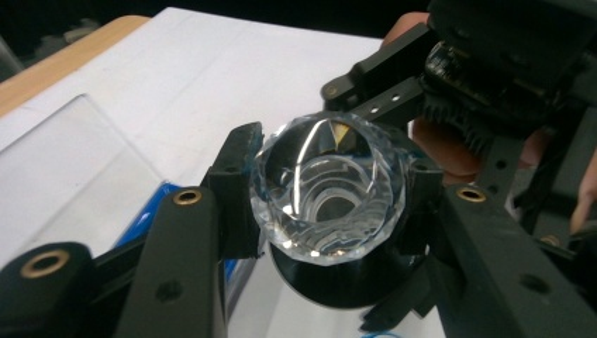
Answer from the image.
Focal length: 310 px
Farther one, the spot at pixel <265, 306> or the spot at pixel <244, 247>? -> spot at pixel <265, 306>
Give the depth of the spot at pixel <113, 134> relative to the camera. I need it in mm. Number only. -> 224
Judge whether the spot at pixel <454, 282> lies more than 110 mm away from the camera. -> no
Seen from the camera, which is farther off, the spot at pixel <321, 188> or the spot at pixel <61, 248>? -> spot at pixel <321, 188>
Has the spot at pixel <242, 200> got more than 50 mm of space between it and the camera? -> yes
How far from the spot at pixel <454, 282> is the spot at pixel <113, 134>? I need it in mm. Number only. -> 237
